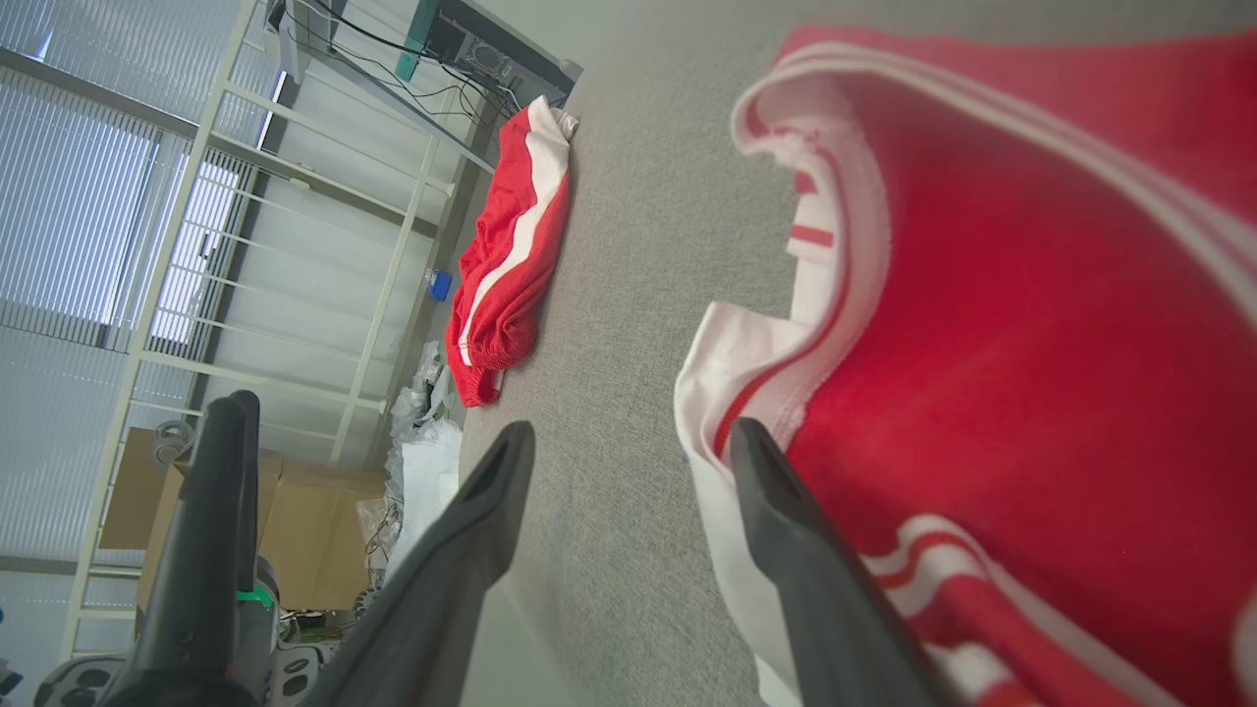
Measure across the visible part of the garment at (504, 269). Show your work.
Actual size ≈ 24.6 cm
Opposite edges: (469, 405), (548, 105)
Size in the image = √((548 − 469)² + (405 − 105)²) = 310 px
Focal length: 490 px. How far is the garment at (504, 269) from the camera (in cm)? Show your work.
Distance = focal length × actual size / size in the image = 490 × 24.6 / 310 = 38.9 cm
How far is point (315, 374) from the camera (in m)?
2.498
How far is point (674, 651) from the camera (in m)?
0.170
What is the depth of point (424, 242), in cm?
266.6
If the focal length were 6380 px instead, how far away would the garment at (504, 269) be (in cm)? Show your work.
Distance = focal length × actual size / size in the image = 6380 × 24.6 / 310 = 506.3 cm
